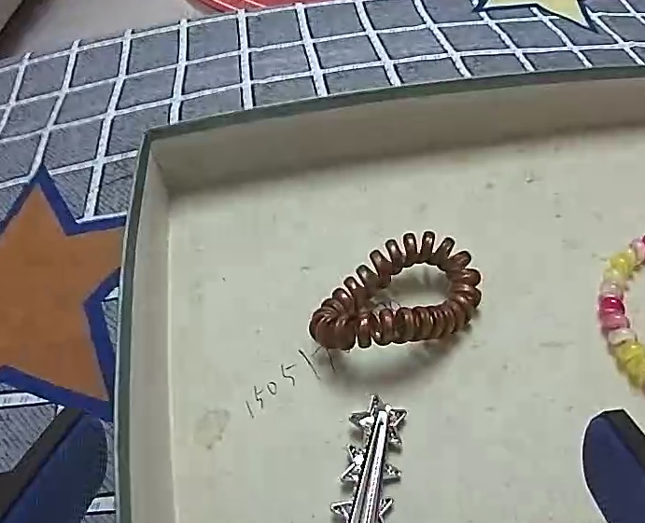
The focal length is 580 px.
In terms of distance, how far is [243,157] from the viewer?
23.9 cm

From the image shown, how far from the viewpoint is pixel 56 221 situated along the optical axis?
24.9 cm

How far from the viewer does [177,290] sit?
0.215 metres

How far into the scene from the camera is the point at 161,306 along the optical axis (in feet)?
0.670

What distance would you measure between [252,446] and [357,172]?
0.126 metres

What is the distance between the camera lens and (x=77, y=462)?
9.8 cm

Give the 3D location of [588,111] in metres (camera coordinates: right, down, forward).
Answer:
(0.126, -0.071, 0.246)

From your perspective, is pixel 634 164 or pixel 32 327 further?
pixel 634 164

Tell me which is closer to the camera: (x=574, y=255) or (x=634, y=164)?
(x=574, y=255)

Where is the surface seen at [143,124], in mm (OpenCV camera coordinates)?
(-95, -72, 288)

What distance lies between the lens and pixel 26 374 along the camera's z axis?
19.7 cm

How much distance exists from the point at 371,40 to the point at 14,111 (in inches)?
9.00

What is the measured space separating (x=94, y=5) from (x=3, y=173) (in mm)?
1739

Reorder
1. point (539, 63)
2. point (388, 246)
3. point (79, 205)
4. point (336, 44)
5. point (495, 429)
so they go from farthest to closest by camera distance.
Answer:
1. point (336, 44)
2. point (539, 63)
3. point (79, 205)
4. point (388, 246)
5. point (495, 429)

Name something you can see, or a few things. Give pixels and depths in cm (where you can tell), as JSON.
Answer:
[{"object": "shallow cream tray", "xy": [525, 160], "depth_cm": 24.3}, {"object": "brown coil hair tie", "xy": [396, 305]}, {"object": "silver star hair clip", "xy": [366, 496], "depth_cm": 15.3}]

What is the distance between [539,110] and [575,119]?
2.1cm

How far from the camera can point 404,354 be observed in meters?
0.188

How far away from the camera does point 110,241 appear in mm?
237
